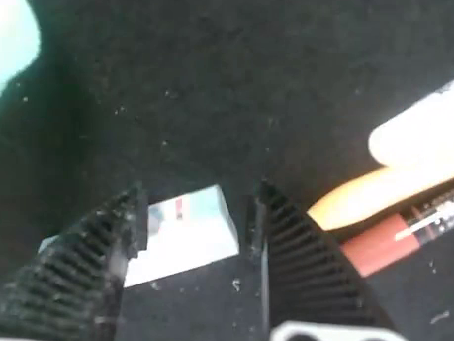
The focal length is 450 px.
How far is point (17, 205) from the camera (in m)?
0.144
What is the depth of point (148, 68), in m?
0.125
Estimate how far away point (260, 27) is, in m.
0.120
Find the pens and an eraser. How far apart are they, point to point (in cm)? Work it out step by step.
Pens: at (427, 171), depth ≈ 12.9 cm
Eraser: at (181, 242), depth ≈ 13.7 cm
Difference across the image ≈ 7.4 cm
Depth difference = 13.7 - 12.9 = 0.8 cm
Straight-line distance = √(difference across the image² + depth difference²) = √(7.4² + 0.8²) = 7.4 cm
